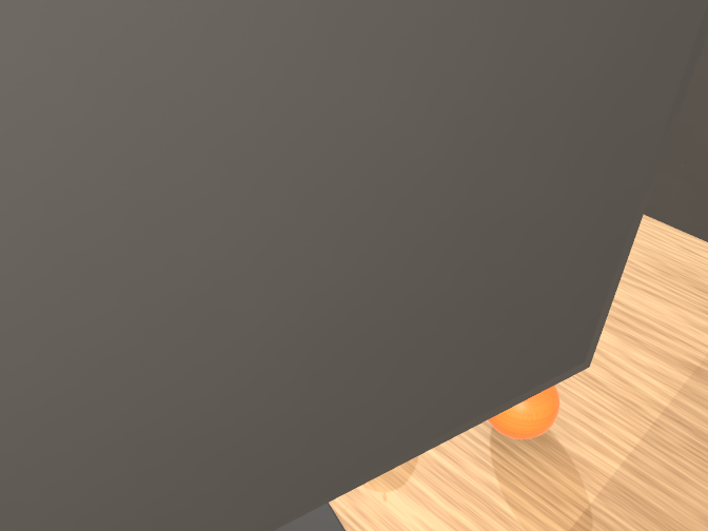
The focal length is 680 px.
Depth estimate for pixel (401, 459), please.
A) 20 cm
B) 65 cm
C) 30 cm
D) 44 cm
D

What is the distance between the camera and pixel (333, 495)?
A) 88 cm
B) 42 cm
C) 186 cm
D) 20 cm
B

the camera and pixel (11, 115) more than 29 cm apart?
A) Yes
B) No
B

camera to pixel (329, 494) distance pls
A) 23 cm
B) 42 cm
B

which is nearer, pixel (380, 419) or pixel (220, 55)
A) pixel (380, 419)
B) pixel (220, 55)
B

